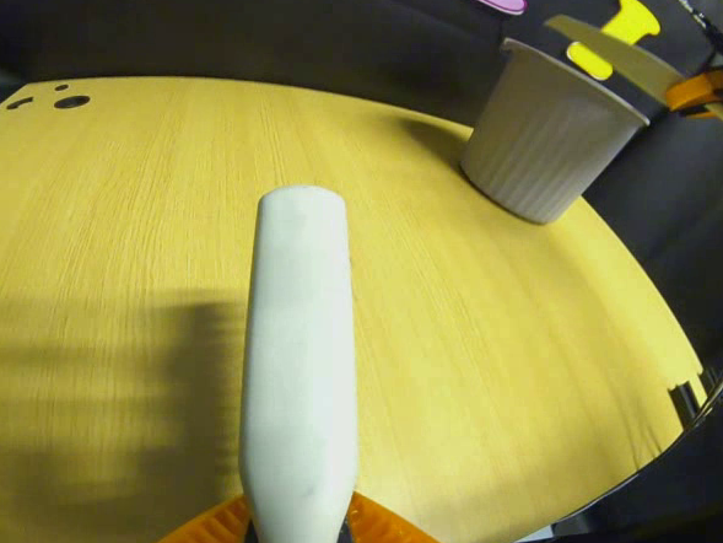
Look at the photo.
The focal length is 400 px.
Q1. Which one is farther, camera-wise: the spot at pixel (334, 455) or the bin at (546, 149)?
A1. the bin at (546, 149)

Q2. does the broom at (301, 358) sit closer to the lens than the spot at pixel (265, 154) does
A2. yes

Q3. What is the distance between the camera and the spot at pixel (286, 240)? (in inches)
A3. ~5.4 in

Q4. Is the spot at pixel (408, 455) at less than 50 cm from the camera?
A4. yes

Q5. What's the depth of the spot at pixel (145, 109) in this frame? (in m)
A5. ~0.438 m

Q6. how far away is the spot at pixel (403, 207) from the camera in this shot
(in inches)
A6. ~16.9 in

